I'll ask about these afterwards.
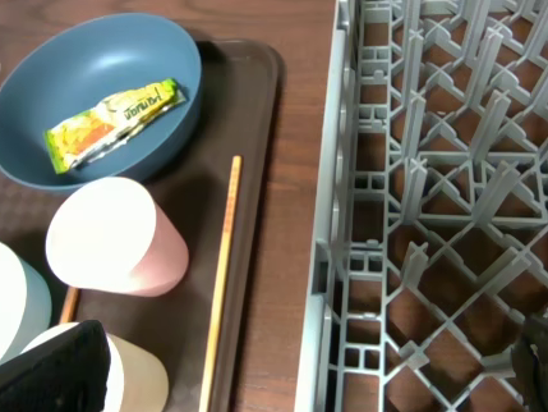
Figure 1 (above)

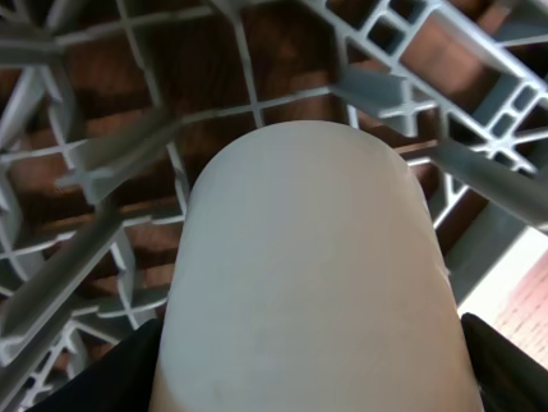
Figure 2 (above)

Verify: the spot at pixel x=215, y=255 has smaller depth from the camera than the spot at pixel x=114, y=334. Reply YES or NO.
YES
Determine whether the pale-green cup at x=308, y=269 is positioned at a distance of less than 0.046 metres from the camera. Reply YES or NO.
NO
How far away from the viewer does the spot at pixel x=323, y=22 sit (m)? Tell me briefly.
0.162 metres or so.
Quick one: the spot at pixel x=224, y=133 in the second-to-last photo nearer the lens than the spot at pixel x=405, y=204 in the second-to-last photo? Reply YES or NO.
NO
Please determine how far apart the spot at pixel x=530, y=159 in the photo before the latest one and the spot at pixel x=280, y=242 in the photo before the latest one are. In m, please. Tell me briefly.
They're about 0.208 metres apart.
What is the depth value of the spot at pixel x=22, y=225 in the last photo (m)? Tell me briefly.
0.184 metres.
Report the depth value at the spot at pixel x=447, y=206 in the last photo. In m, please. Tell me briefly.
It's roughly 0.180 metres from the lens.
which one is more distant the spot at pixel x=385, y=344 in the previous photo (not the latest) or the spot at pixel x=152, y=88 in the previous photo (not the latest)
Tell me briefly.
Looks like the spot at pixel x=152, y=88 in the previous photo (not the latest).
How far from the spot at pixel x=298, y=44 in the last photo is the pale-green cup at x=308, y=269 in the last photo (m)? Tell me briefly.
About 0.124 metres, straight-line.
